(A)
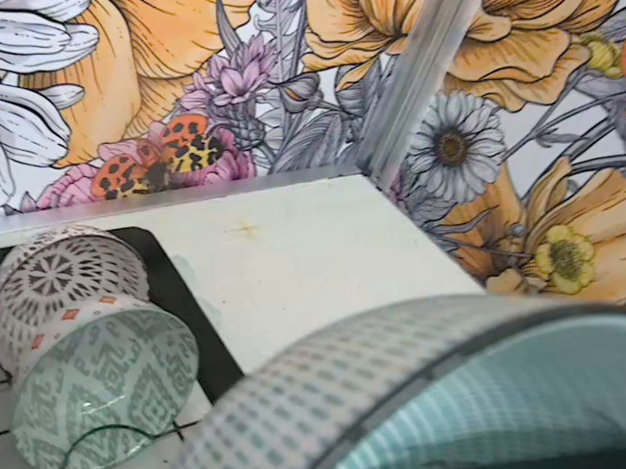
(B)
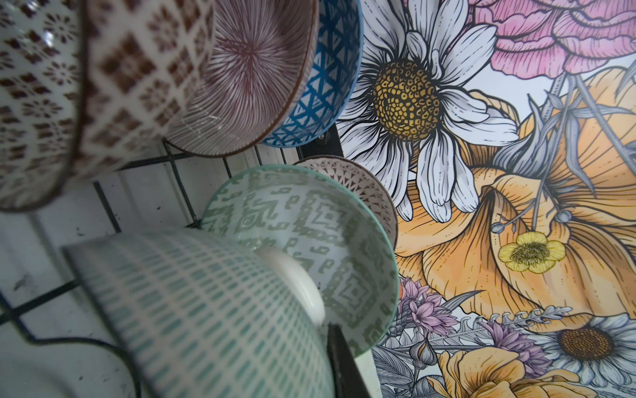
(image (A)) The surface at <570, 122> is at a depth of 66.0 centimetres.
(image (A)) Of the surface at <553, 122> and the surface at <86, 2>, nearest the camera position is the surface at <86, 2>.
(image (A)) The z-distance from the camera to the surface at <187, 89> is 57.6 centimetres.
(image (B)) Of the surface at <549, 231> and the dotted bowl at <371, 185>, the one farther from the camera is the surface at <549, 231>.
